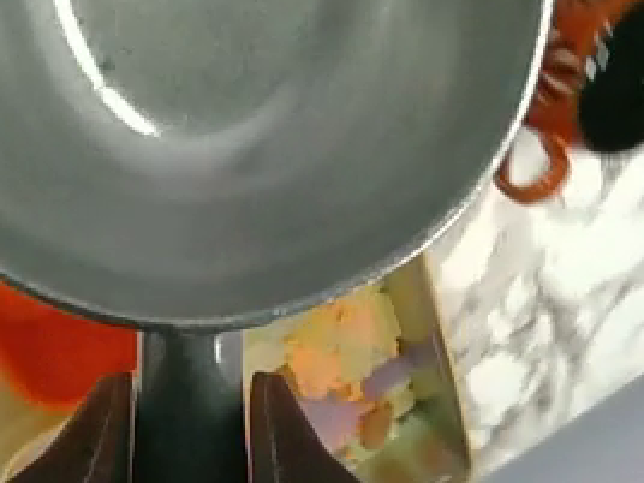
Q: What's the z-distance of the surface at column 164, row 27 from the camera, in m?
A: 0.129 metres
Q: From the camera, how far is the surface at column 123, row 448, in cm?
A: 11.0 centimetres
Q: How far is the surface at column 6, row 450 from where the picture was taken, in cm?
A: 35.0 centimetres
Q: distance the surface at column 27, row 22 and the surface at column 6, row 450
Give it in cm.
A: 26.4 centimetres
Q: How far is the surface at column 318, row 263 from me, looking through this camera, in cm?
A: 12.1 centimetres
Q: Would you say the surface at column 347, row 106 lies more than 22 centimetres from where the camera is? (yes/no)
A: No
